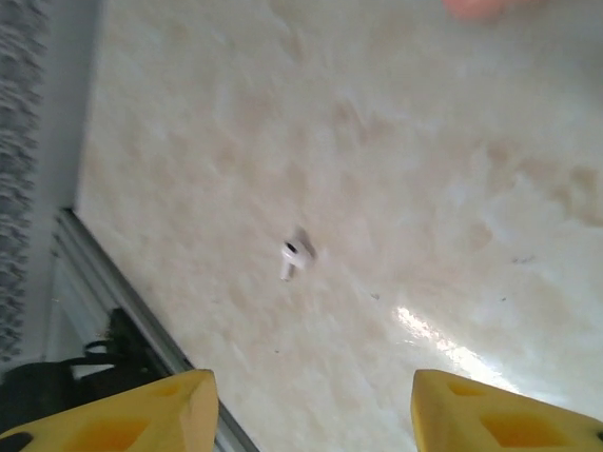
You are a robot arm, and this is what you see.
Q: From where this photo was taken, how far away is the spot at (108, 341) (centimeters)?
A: 47.8
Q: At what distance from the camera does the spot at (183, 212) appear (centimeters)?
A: 37.8
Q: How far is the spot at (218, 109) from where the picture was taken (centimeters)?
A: 33.2
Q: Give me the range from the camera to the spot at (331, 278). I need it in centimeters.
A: 26.4
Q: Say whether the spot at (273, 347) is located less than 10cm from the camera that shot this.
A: Nope
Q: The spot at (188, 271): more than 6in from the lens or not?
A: Yep
